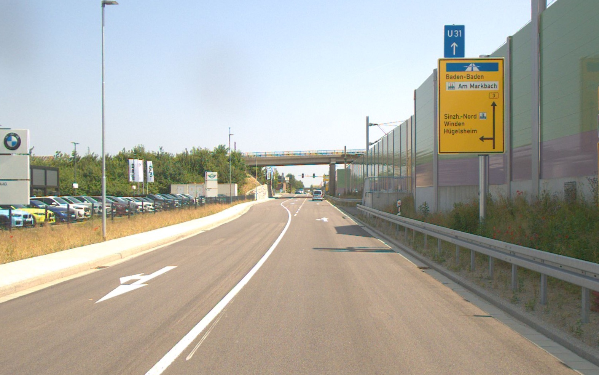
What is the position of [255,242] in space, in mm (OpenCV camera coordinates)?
(-1483, 1786, 20945)

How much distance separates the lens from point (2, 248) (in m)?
15.1

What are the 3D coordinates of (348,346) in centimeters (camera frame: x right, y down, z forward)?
(52, 163, 656)

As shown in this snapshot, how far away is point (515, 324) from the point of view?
789 centimetres

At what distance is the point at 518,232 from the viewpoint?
13.7 metres

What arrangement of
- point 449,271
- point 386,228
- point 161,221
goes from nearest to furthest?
point 449,271 < point 386,228 < point 161,221

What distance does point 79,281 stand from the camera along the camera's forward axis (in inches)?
497

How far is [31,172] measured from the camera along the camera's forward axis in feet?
95.5

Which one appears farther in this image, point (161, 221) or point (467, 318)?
point (161, 221)

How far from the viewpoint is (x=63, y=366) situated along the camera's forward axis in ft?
19.7

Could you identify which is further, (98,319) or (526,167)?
(526,167)

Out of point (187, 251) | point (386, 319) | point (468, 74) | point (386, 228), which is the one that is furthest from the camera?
point (386, 228)

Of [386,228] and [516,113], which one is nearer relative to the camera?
[516,113]

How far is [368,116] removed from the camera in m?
72.7

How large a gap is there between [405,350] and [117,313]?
425cm

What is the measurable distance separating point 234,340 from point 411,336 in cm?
206

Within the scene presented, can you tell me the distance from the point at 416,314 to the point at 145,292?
4847 mm

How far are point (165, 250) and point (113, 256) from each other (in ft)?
8.76

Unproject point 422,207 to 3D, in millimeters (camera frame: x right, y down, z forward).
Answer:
(5695, 866, 28239)

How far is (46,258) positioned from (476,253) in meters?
10.4

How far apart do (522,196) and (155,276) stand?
1125 centimetres

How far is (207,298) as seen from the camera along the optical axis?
968 cm

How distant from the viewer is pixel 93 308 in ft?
30.0
